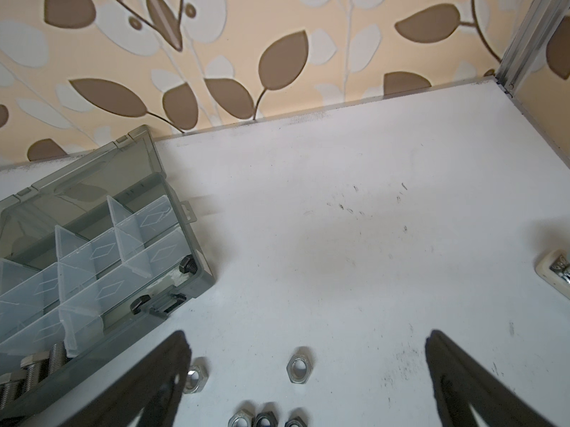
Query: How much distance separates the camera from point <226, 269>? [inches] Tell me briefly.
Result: The camera sees point <226, 269> at a depth of 13.5 inches.
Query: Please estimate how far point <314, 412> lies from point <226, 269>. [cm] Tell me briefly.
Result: In the real scene, point <314, 412> and point <226, 269> are separated by 18.7 centimeters, point to point.
